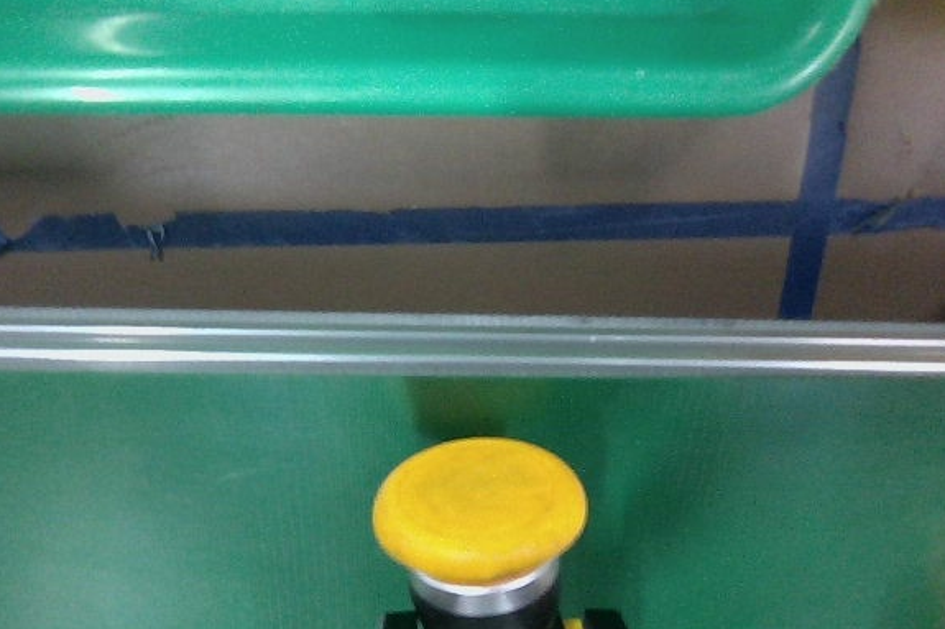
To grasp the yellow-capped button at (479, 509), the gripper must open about 39 mm.
